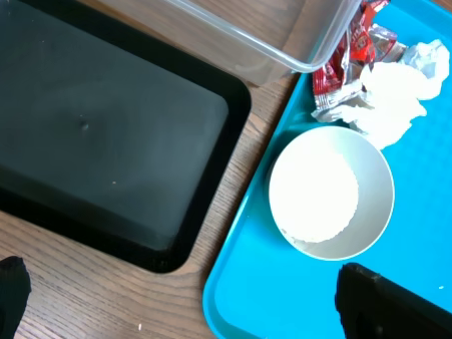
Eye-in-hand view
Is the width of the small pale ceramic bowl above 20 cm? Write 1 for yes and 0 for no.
0
